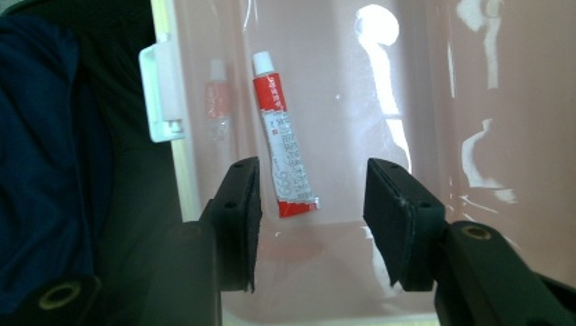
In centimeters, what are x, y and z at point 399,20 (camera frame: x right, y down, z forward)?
(8.7, -11.1, 23.2)

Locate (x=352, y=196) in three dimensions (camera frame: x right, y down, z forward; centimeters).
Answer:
(5.3, 2.8, 24.6)

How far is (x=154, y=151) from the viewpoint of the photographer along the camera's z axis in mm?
323

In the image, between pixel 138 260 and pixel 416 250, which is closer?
pixel 416 250

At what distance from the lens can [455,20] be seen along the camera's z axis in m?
0.228

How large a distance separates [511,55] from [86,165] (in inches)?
15.45

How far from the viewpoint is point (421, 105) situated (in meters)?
0.236

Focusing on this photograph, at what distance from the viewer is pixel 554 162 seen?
0.230m

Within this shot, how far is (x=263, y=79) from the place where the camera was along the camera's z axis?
224 mm

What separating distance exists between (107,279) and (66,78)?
21.5 centimetres

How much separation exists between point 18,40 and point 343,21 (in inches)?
13.20

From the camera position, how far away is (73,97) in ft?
1.003

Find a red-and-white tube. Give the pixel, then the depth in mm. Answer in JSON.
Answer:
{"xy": [283, 160], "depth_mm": 235}

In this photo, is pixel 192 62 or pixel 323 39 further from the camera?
pixel 323 39

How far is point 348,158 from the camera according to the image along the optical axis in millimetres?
244

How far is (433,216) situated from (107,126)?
0.347 meters

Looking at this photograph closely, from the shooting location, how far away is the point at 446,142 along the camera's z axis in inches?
9.30

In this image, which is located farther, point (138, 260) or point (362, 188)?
point (138, 260)
